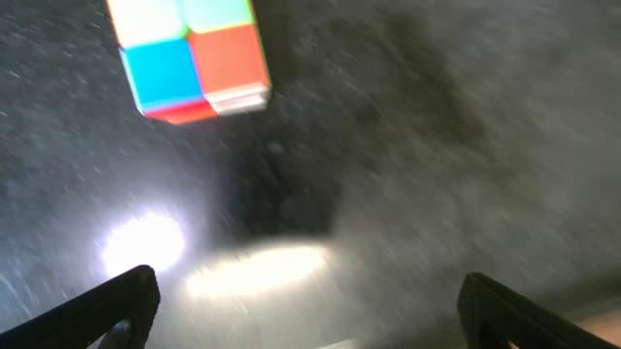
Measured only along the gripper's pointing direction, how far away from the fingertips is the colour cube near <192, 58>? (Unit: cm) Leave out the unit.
5.3
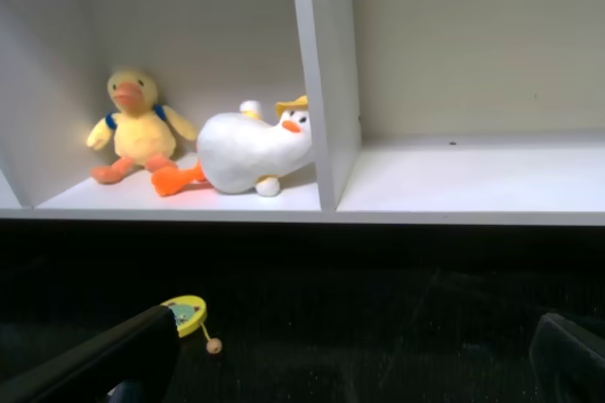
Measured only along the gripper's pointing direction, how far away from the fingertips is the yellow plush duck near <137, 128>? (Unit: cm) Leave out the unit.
32.7
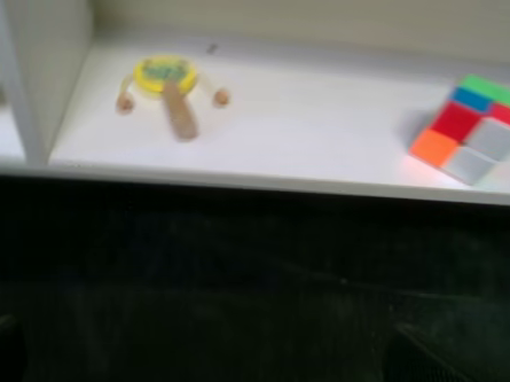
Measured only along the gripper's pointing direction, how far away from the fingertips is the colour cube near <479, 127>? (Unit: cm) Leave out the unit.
17.2
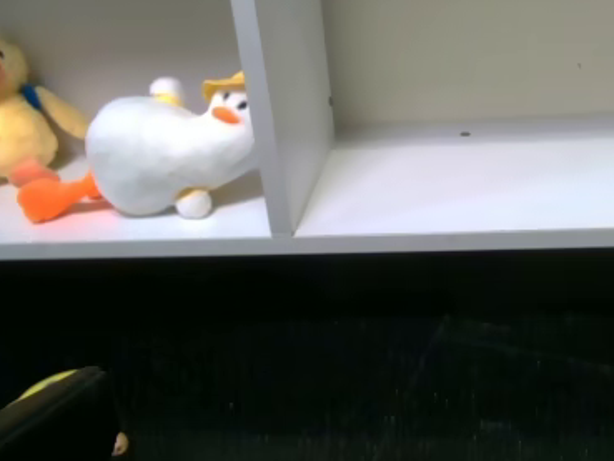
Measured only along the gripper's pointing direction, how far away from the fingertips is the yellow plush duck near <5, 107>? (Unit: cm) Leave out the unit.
32.1
